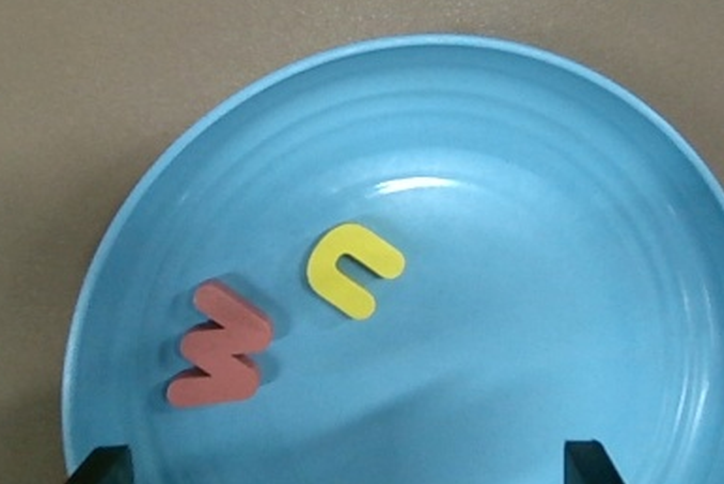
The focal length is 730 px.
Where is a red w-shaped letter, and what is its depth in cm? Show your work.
Location: (237, 330)
Endpoints: (208, 403), (239, 296)
Size in the image = √((239 − 208)² + (403 − 296)²) = 111 px
Actual size ≈ 3.1 cm
Distance from the camera = focal length × actual size ÷ size in the image = 730 × 3.1 ÷ 111 = 20.4 cm
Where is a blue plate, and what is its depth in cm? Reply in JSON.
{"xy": [576, 298], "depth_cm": 22.2}
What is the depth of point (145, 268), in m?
0.193
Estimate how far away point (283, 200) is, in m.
0.206
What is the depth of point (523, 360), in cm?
22.2
